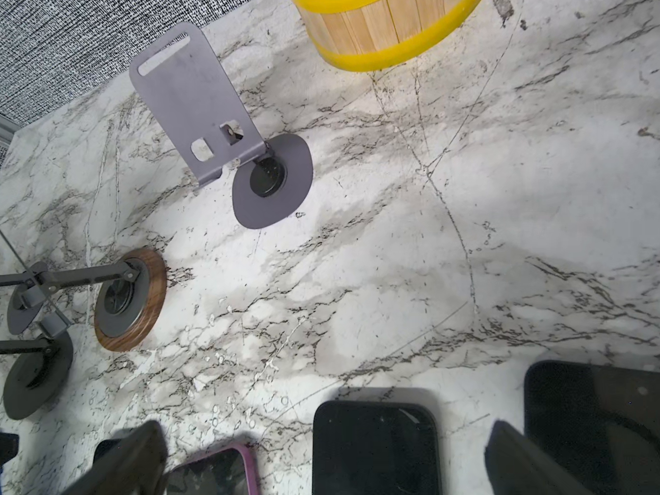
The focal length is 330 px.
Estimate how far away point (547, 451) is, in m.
0.149
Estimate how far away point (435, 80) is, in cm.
24.6
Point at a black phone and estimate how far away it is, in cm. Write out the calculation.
Pixel: (376, 481)
Edges: (312, 479), (441, 479)
Apparent size = 441 − 312 = 129 px
Actual size ≈ 7.2 cm
Distance = focal length × actual size ÷ apparent size = 330 × 7.2 ÷ 129 = 18.4 cm
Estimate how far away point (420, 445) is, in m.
0.170
